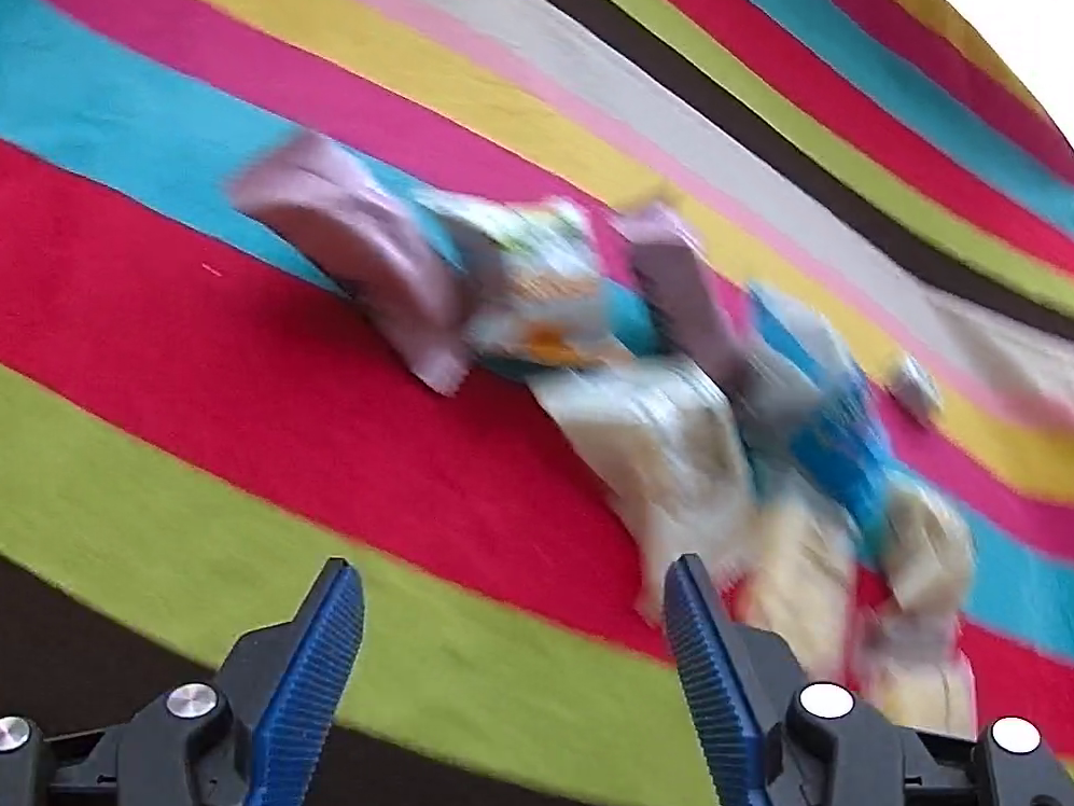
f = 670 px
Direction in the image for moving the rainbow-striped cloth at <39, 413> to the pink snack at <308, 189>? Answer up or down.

Up

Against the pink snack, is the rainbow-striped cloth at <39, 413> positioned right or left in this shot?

Left

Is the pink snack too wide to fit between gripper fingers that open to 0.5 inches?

Yep

